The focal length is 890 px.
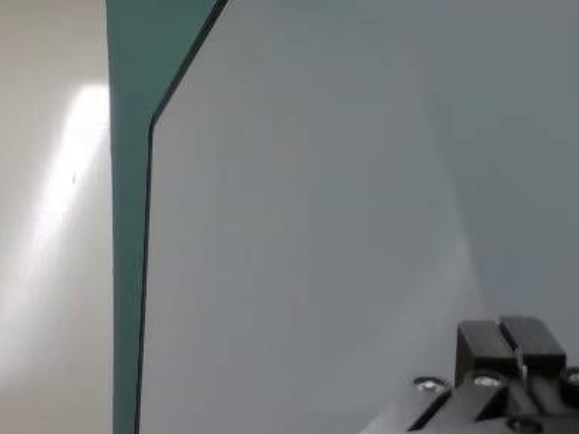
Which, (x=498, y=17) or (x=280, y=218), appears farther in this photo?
(x=280, y=218)

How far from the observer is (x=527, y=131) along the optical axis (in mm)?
336

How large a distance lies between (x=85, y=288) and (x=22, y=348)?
0.13m

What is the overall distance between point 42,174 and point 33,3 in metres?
0.39

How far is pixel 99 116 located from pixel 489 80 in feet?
4.03

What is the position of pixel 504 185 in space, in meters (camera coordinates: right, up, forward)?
(0.082, 0.012, 0.344)

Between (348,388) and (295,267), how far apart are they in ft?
0.34

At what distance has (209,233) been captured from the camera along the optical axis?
2.284ft

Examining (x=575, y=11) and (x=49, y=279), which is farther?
(x=49, y=279)

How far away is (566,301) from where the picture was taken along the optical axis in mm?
302

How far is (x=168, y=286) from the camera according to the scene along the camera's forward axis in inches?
31.42

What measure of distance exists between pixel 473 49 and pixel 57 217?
3.565 feet

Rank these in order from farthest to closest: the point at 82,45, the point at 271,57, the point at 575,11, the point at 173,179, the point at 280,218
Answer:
the point at 82,45
the point at 173,179
the point at 271,57
the point at 280,218
the point at 575,11

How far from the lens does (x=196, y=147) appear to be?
774 mm

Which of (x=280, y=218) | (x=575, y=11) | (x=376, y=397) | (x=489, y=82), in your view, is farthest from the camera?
(x=280, y=218)

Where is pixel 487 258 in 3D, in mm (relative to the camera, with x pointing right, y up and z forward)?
(76, -16, 347)

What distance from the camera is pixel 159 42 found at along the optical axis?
5.933 feet

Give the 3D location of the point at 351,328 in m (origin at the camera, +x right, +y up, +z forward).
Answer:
(0.031, -0.055, 0.443)

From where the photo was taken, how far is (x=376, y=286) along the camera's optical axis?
0.43 meters

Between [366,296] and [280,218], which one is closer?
[366,296]

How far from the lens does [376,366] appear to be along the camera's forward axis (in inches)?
16.33

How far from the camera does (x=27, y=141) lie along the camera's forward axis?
1.44 metres

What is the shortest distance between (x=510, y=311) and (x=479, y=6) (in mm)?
133
